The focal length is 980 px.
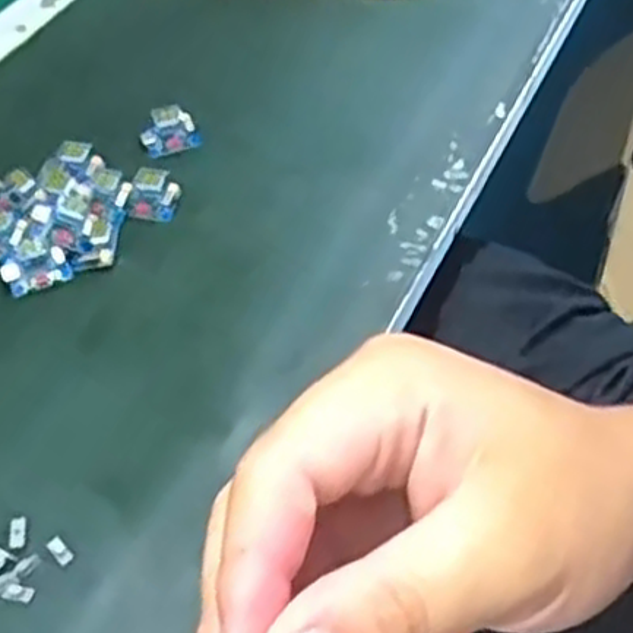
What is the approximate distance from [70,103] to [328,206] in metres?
0.180

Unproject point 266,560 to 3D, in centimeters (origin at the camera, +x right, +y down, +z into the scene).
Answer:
(-1.1, 5.2, 21.5)

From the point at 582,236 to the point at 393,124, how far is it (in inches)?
27.96

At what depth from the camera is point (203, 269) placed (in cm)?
47.2

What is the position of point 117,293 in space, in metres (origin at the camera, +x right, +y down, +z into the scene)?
(-0.094, -0.011, 0.465)

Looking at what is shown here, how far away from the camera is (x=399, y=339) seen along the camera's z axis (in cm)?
25.2

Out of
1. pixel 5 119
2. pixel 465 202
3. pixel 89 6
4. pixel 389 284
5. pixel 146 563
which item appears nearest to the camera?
pixel 146 563

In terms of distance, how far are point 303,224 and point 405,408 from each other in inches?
10.50

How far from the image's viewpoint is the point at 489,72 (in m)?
0.579

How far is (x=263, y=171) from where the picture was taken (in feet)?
1.709

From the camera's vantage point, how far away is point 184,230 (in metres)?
0.500

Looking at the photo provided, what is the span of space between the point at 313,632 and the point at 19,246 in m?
0.318

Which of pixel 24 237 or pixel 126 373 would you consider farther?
pixel 24 237

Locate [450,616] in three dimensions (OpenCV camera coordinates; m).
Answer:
(0.029, 0.065, 0.217)

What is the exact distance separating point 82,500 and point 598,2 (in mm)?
1530

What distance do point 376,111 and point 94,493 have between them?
0.276 meters

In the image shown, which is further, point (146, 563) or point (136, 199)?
point (136, 199)

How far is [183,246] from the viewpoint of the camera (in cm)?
49.0

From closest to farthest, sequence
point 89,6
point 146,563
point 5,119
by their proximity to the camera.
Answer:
point 146,563
point 5,119
point 89,6

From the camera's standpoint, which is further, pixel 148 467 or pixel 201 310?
pixel 201 310

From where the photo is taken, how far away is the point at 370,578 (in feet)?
0.706

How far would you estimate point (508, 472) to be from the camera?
23.3cm

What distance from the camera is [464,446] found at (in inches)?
9.25
